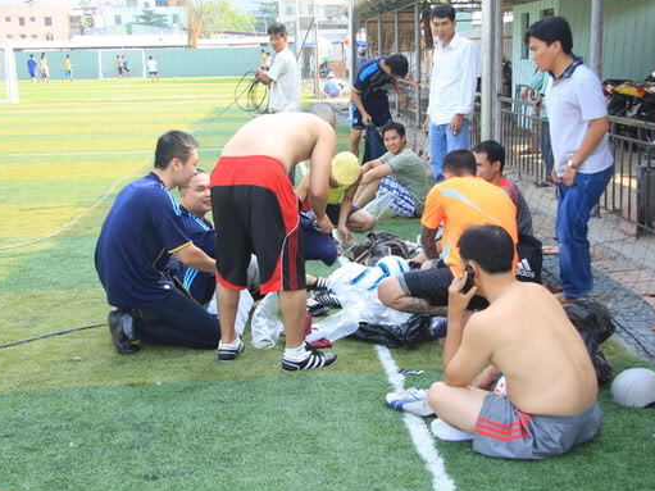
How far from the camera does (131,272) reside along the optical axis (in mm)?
5222

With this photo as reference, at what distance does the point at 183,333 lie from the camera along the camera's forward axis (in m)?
5.38

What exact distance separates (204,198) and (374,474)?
2.77 m

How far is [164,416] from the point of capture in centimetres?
439

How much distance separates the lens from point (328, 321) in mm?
5637

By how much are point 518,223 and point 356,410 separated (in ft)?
6.52

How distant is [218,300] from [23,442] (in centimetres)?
140

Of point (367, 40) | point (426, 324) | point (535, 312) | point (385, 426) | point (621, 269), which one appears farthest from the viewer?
point (367, 40)

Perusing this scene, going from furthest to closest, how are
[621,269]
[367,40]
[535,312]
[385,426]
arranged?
[367,40] > [621,269] > [385,426] > [535,312]

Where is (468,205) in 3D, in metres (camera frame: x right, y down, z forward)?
(0.82, -0.23, 4.91)

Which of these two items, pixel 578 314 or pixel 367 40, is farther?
pixel 367 40

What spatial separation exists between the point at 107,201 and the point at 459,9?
15.2 meters

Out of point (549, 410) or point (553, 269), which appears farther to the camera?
point (553, 269)

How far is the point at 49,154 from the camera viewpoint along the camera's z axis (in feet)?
55.2

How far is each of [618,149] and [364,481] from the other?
19.8 feet

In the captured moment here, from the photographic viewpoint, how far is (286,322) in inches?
194

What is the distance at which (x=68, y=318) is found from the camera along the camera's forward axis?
244 inches

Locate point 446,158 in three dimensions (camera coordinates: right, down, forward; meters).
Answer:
(0.78, -0.57, 5.51)

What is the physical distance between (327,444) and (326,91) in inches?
1168

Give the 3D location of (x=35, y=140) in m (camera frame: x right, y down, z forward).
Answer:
(-6.66, -2.40, 19.51)

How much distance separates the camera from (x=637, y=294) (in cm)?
611

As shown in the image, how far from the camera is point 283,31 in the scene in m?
11.0

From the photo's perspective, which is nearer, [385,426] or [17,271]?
[385,426]
